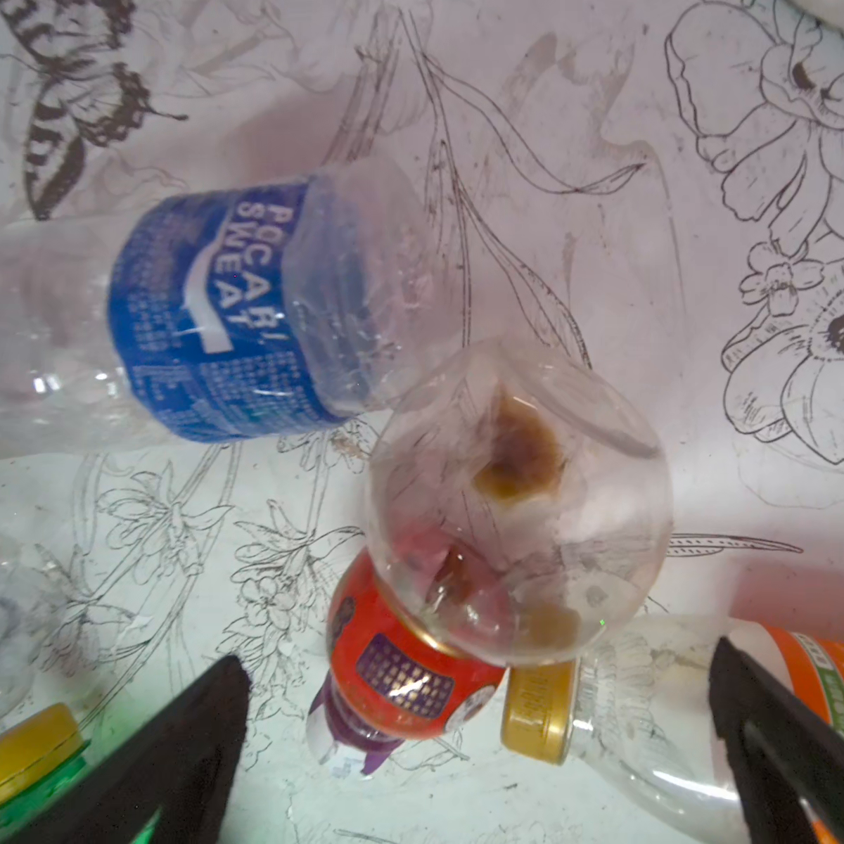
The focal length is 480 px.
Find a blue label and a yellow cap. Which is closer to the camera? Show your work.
Blue label: at (204, 338), depth ≈ 11.0 cm
Yellow cap: at (30, 751), depth ≈ 15.8 cm
Comparison: 11.0 < 15.8
Answer: blue label
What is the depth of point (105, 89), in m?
0.167
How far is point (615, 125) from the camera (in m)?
0.156
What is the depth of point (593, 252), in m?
0.161
